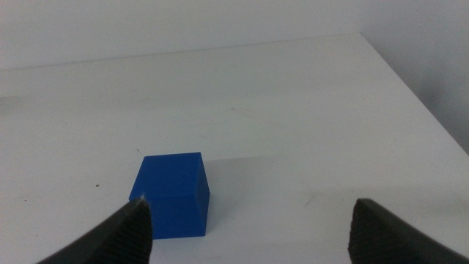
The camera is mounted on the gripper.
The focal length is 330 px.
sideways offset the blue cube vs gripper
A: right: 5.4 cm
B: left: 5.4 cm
B
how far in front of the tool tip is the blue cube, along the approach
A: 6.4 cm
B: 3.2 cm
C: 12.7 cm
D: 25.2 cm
C
